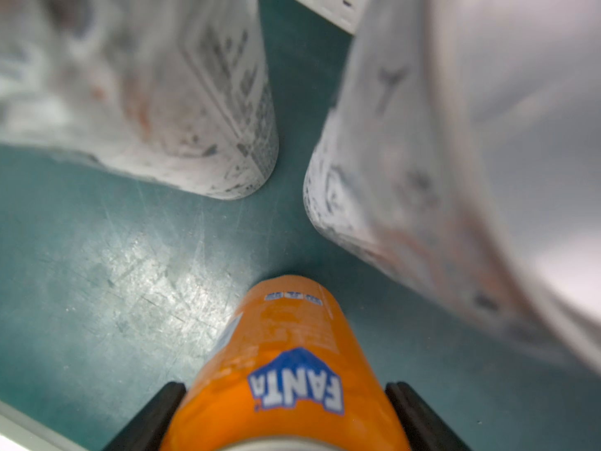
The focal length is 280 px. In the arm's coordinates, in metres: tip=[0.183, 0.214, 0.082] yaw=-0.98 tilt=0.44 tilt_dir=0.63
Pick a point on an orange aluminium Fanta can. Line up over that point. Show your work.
Orange aluminium Fanta can: at (284, 421)
Going straight down, the gripper lands at: (283, 327)
Error right in the picture ≈ 0.001 m
Error up in the picture ≈ 0.018 m (measured in the arm's xy plane; from this camera angle, the point appears below the landing spot)
Picture right, in the arm's axes = (cos(yaw), sin(yaw)) = (cos(-0.98), sin(-0.98)) = (0.557, -0.830)
Picture up, in the arm's axes = (-sin(yaw), cos(yaw)) = (0.830, 0.557)
Move = error right * picture right + error up * picture up = 0.001 * (0.557, -0.830) + 0.018 * (0.830, 0.557) = (0.015, 0.009) m
Goal = tip + move = (0.183, 0.214) + (0.015, 0.009) = (0.198, 0.223) m
Length of the move = sqrt(0.015^2 + 0.009^2) = 0.017 m
Lined up before moving (within 0.02 m)? 0.017 < 0.02, so yes
